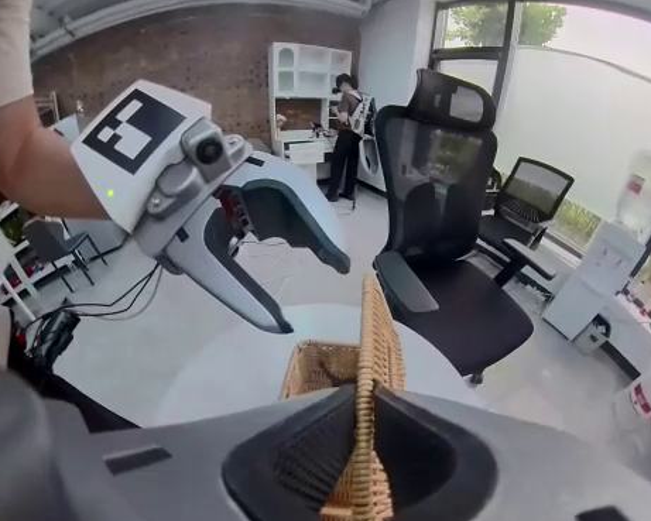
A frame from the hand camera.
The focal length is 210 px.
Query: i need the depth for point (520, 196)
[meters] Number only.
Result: 1.210
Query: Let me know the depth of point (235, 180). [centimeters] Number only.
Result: 16.1
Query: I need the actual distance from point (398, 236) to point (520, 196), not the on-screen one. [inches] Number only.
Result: 54.3
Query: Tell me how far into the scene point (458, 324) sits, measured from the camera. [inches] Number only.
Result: 22.7
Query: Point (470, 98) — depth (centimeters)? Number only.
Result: 53.5
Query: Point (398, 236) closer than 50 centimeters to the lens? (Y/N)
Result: N
